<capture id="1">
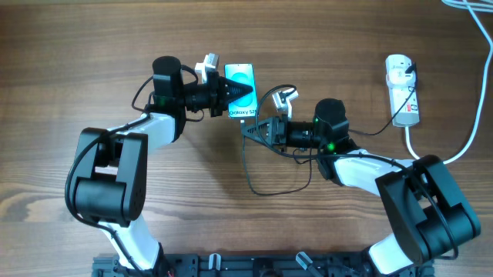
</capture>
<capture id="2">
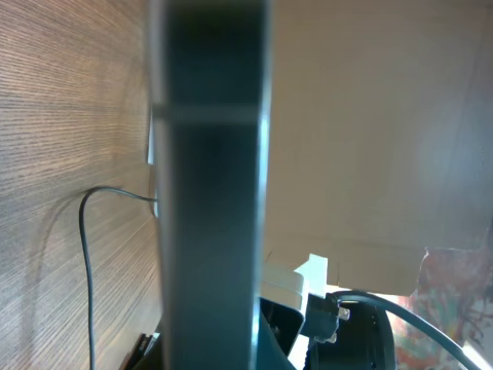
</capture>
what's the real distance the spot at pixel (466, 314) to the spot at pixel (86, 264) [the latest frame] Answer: 295.0cm
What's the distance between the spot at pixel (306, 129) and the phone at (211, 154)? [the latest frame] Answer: 82.5cm
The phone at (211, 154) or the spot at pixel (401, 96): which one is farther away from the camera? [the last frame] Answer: The spot at pixel (401, 96)
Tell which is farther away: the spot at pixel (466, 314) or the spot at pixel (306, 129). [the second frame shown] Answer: The spot at pixel (466, 314)
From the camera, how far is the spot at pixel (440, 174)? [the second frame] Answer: 87.6cm
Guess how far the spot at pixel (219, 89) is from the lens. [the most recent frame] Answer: 4.8cm
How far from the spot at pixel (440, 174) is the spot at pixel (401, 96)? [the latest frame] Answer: 22.3cm
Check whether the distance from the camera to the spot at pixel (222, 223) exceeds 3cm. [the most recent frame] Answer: Yes
